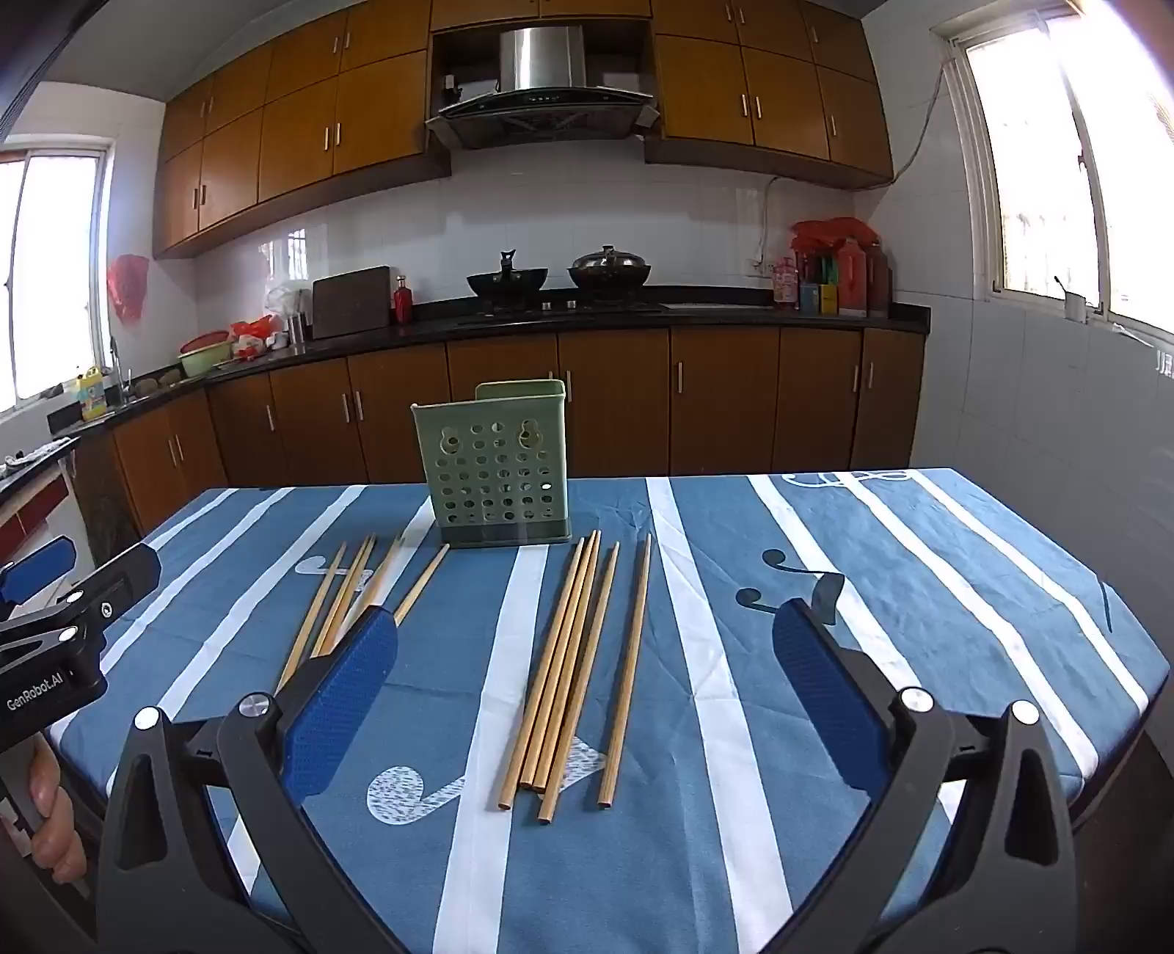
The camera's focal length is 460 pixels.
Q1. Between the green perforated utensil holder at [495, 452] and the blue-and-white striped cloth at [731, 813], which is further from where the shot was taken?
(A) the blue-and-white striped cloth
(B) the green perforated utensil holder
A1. B

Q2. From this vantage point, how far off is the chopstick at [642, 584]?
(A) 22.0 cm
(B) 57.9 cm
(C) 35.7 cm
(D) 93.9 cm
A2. C

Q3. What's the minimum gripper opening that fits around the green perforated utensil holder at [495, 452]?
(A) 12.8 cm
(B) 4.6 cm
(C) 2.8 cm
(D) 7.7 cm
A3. A

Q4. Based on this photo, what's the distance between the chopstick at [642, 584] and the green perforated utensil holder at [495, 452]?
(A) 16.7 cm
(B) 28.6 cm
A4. A

